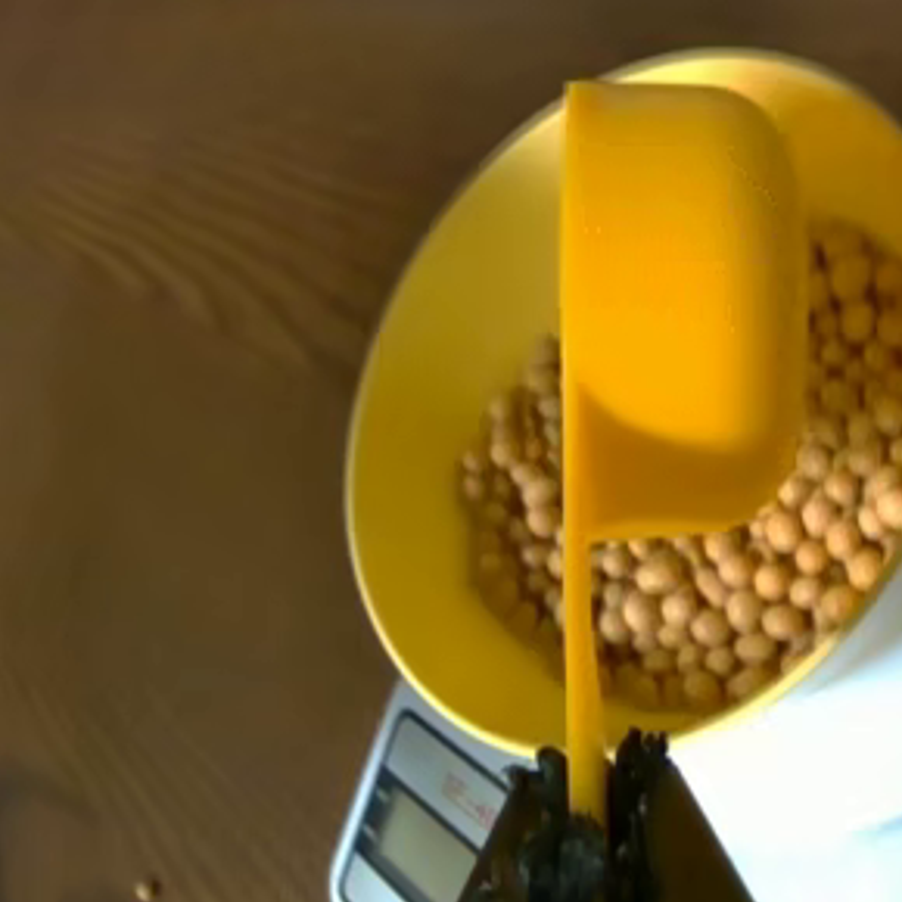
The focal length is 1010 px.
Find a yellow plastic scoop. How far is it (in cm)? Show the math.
Location: (679, 231)
Endpoints: (564, 449), (794, 449)
Span in the image = 794 - 564 = 230 px
Actual span ~ 2.8 cm
Depth = focal length * actual span / span in the image = 1010 * 2.8 / 230 = 12.3 cm
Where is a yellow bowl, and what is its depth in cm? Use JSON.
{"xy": [471, 309], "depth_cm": 20.4}
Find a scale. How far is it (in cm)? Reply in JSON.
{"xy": [900, 794], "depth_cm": 16.8}
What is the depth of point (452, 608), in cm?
18.9
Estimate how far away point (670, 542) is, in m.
0.186
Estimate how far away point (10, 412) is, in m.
0.495
